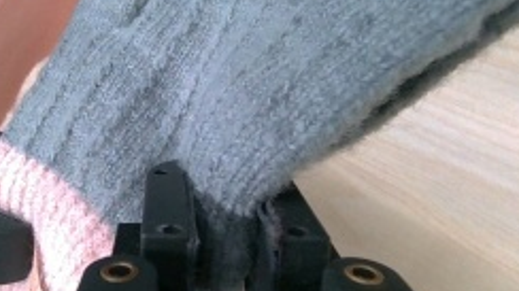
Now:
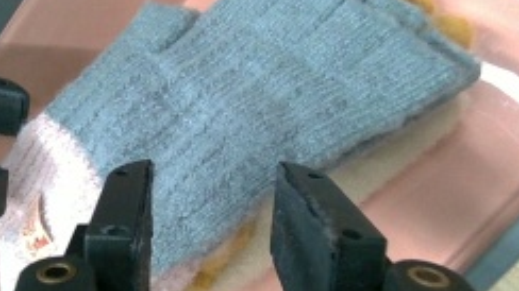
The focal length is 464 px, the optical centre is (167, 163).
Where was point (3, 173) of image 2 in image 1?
moved
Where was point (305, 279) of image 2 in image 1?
on the gripper
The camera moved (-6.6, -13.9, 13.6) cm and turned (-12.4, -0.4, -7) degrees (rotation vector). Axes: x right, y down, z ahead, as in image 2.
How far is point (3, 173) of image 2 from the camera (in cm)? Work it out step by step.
In image 1: it moved, so can't triangulate
Estimated depth: about 14.7 cm
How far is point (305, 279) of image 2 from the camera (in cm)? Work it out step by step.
In image 1: it moves with the camera, so can't triangulate
Estimated depth: about 8.3 cm
